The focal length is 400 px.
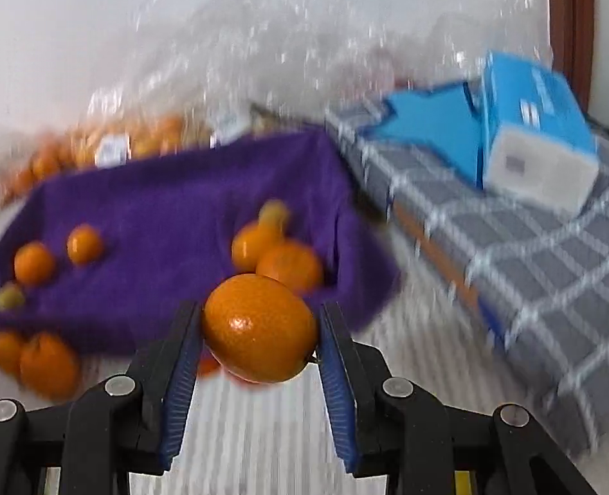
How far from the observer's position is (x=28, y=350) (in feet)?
0.687

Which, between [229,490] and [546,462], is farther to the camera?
[229,490]

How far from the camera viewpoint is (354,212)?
264 mm

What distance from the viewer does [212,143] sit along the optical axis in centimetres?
37.1

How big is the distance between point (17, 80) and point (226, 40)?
1.146 ft

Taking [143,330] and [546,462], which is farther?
[143,330]

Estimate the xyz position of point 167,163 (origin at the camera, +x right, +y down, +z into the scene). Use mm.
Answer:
(-137, -83, 375)

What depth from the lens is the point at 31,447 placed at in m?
0.060

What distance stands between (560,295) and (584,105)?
0.453 meters

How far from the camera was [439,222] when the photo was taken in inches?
9.17

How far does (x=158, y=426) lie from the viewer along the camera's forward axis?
6.9 centimetres

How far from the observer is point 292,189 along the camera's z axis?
1.101 ft

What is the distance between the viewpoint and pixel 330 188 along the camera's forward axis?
0.978 ft

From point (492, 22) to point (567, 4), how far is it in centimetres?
13.5

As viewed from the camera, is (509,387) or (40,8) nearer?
(509,387)

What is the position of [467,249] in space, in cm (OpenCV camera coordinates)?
(9.4, 0.3, 21.4)

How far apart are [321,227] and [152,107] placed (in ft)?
1.012

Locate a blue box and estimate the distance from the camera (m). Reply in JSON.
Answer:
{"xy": [535, 140], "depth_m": 0.232}
